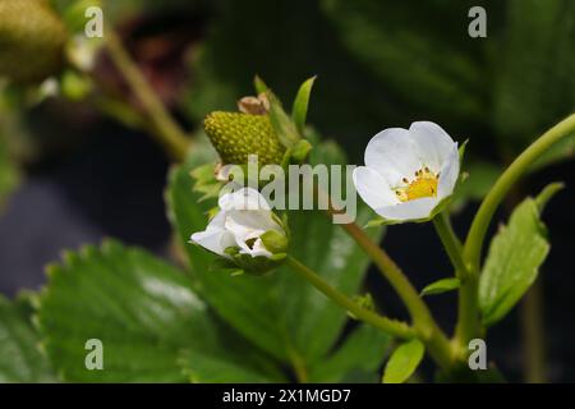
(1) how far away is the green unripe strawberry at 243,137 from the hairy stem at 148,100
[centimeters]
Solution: Around 13.4 cm.
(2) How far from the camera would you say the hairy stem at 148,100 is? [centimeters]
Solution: Depth: 36.1 cm.
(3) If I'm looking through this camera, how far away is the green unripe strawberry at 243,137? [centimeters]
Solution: I'd estimate 23.1 cm.
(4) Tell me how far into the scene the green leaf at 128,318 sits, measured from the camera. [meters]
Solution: Somewhere near 0.299 m.
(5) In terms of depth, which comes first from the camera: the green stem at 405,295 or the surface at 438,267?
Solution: That would be the green stem at 405,295.
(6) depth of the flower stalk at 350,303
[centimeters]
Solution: That's 23.6 cm.
